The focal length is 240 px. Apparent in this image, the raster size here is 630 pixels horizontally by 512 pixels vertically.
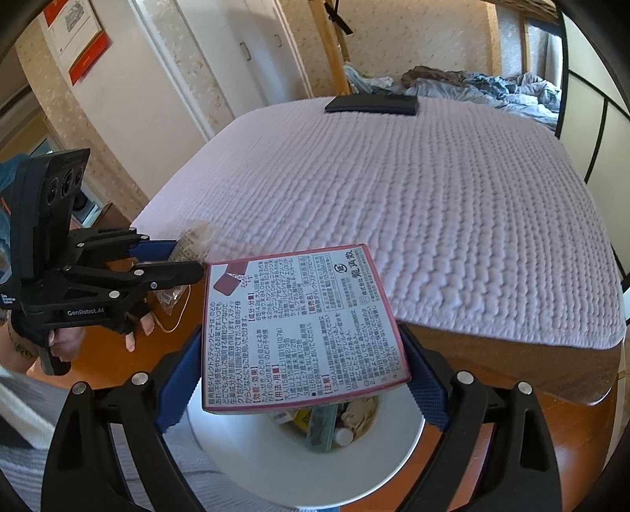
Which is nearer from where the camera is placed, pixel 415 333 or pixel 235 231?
pixel 415 333

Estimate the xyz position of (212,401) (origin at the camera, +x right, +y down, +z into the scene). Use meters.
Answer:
(-0.036, 0.053, 0.080)

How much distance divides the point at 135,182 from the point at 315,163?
1272mm

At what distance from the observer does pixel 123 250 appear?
0.562 feet

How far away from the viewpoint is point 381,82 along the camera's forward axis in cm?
148.2

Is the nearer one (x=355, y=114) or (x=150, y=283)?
(x=150, y=283)

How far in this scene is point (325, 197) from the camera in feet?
0.857

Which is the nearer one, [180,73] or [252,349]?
[252,349]

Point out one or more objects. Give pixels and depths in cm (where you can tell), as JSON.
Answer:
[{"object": "flat maroon-edged box", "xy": [299, 327], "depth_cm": 10.0}, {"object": "white trash bin", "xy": [244, 445]}]

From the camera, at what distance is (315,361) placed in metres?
0.091

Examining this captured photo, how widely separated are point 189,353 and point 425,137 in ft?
1.178

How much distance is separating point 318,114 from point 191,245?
37.9 centimetres

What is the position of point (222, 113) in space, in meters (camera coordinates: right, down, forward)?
(-0.351, -0.658, 0.856)

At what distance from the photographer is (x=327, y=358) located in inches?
3.59

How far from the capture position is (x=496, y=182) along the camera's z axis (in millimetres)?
201

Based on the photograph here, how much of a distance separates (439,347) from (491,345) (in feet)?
0.144

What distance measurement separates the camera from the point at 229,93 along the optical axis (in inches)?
34.96

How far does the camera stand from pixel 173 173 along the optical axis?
96.7 cm
